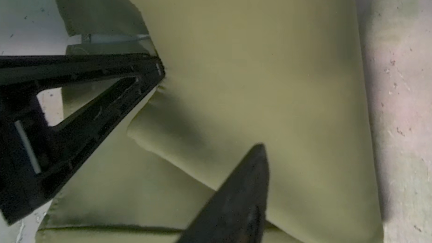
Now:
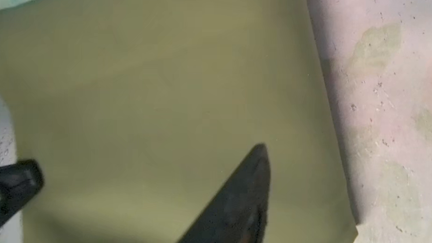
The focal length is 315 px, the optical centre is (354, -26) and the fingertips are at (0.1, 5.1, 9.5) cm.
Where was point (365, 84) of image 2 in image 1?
[374, 62]
